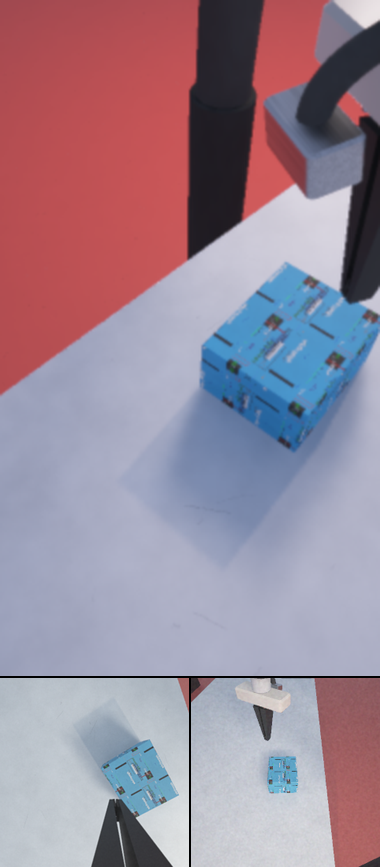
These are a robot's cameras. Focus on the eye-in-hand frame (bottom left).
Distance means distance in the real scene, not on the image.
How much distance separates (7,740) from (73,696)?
7.38 inches

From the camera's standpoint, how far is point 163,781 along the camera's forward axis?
0.692ft

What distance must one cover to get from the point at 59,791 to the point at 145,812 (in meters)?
0.207

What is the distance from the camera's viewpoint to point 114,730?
0.268 m

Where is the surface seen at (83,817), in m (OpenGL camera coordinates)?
(-0.028, -0.119, -0.318)

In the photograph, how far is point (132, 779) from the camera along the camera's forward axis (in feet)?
0.714

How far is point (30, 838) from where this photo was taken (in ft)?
1.145

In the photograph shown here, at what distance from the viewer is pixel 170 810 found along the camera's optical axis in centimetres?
28.4

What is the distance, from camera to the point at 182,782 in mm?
268

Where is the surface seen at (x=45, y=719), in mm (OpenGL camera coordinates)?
(-108, 118, -284)

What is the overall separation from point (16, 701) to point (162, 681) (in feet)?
1.040

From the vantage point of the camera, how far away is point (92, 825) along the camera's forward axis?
319mm

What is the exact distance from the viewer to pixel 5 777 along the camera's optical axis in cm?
32.4

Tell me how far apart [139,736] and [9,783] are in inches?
13.26

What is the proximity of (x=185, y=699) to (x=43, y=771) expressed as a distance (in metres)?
1.194

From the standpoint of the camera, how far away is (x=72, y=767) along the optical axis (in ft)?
0.973

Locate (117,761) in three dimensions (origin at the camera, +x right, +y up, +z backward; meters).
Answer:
(0.042, 0.019, -0.216)

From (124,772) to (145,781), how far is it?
0.042m
